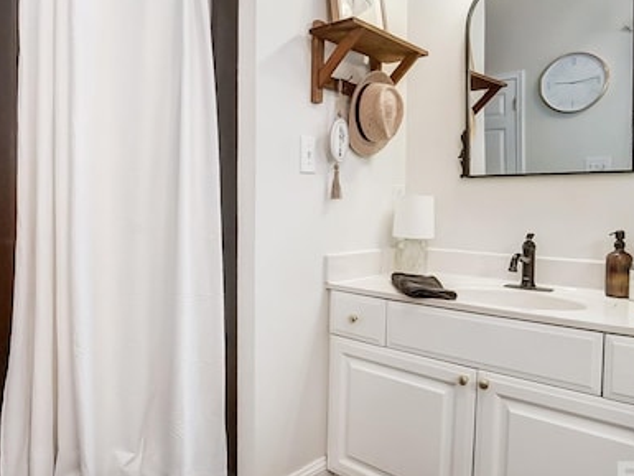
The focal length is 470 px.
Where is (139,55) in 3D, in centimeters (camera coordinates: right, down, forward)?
(-59, -60, 147)

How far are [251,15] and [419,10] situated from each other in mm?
1030

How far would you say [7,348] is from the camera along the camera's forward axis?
1.52m

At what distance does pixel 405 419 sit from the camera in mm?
1718

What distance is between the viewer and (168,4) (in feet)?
4.78

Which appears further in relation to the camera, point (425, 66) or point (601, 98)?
point (425, 66)

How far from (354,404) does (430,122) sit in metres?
1.26

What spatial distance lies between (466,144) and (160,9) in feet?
4.47

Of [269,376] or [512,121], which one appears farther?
[512,121]

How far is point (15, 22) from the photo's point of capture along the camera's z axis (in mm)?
1401

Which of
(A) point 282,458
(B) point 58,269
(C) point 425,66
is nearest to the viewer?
(B) point 58,269

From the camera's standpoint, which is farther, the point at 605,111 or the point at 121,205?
the point at 605,111

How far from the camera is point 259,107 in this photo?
1523 mm

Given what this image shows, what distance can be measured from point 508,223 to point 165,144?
141 centimetres

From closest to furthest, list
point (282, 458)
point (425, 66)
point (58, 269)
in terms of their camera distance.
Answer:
point (58, 269) < point (282, 458) < point (425, 66)

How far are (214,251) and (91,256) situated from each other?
0.40 m

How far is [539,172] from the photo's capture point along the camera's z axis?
1962mm

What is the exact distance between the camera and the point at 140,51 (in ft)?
4.80

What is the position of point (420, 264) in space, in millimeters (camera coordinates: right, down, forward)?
(431, 107, 2112)

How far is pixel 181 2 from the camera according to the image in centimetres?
144

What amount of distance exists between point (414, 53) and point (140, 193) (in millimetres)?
1218

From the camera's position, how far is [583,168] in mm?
1869

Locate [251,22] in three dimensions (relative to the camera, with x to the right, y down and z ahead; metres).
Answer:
(-0.22, -0.70, 1.49)
